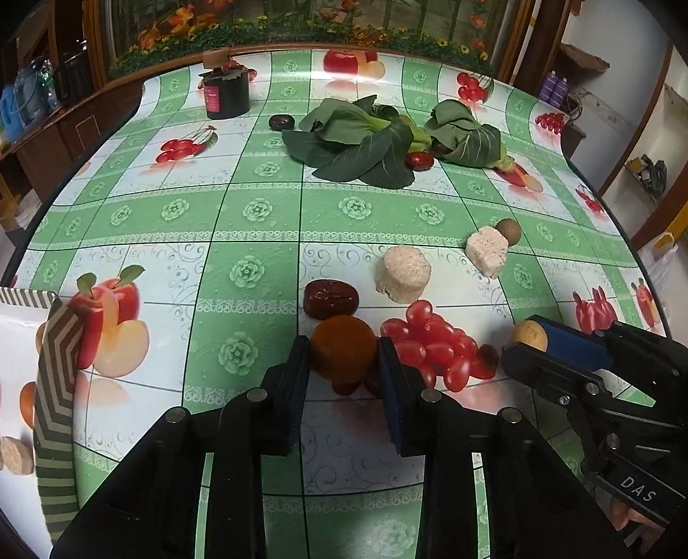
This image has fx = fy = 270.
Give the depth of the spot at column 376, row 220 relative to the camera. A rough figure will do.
19 centimeters.

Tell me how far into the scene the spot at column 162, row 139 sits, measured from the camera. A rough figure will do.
24 centimeters.

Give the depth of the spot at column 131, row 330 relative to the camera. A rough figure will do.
12 centimeters.

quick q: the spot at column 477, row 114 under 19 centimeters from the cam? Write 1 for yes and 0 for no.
0

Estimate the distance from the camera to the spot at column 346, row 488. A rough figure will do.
10 centimeters.

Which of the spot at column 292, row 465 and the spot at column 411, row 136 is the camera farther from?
The spot at column 411, row 136.

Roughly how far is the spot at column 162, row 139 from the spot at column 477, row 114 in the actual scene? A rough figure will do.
45 centimeters.

